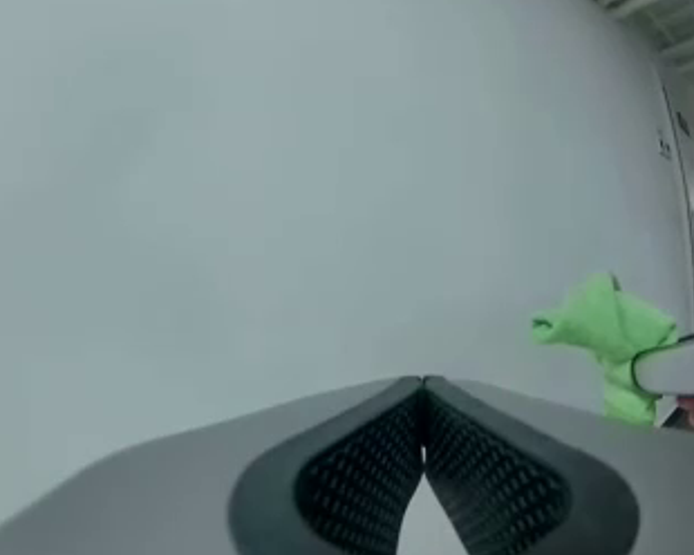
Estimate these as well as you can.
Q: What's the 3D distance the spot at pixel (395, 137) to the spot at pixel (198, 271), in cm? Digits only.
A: 44.6
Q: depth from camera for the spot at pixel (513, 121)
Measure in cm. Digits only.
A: 78.7
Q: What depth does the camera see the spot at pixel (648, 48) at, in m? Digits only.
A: 1.384
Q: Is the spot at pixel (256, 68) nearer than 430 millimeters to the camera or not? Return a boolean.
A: false
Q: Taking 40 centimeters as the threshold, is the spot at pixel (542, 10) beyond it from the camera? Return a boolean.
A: true
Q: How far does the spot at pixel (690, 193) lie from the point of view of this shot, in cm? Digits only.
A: 145.9
